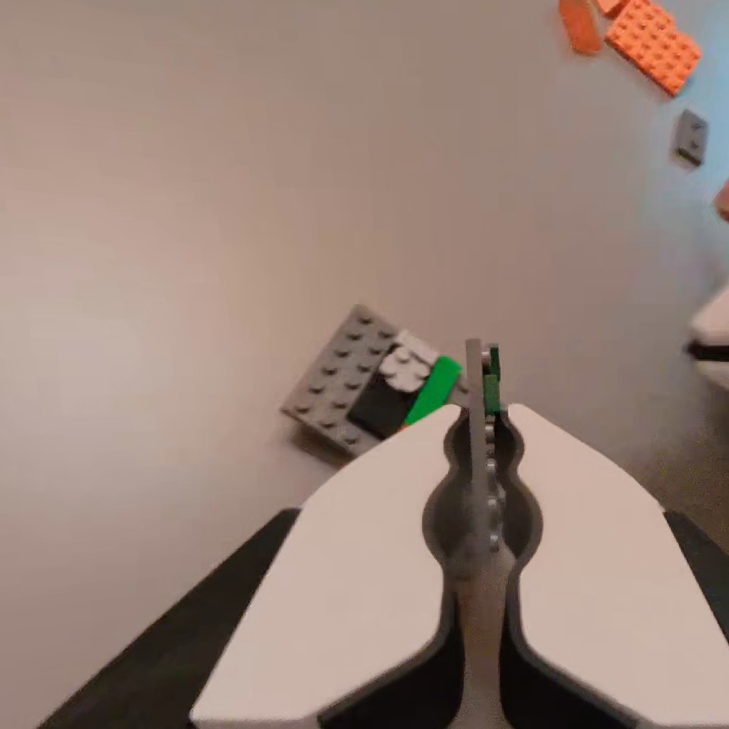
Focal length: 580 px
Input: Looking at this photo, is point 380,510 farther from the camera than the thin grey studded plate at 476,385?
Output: No.
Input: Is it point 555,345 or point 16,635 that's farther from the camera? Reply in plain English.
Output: Point 555,345 sits farther back.
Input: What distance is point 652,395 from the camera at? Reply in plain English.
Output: I'd say 218 mm.
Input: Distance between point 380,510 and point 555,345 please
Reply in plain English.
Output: The distance is about 150 mm.
